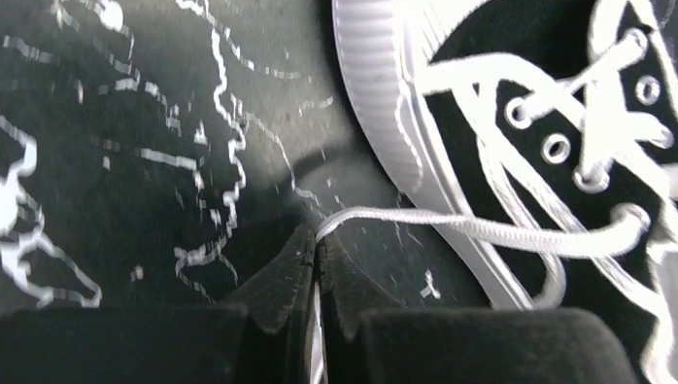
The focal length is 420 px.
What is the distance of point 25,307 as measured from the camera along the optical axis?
0.426 feet

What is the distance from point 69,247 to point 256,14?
0.095 m

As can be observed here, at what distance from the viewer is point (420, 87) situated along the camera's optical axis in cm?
12.0

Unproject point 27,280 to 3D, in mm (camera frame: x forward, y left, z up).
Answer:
(128, 98, -28)

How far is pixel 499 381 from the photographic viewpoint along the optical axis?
0.101 feet

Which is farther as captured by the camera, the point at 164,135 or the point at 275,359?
the point at 164,135

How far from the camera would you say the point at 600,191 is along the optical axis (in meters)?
0.126

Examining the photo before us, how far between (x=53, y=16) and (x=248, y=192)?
7.6 cm

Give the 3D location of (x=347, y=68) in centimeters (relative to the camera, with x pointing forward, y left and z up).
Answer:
(13.5, -0.3, 4.0)

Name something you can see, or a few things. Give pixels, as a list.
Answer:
- white lace (462, 227)

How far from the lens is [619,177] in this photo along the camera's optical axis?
12.4cm

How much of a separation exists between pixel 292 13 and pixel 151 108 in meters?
0.054

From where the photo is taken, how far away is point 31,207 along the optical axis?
0.122 meters

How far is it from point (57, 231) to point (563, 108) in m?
0.158

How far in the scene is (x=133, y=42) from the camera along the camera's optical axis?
0.390 feet

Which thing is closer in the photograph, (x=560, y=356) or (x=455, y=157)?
(x=560, y=356)

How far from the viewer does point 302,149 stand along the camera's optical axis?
0.150 metres
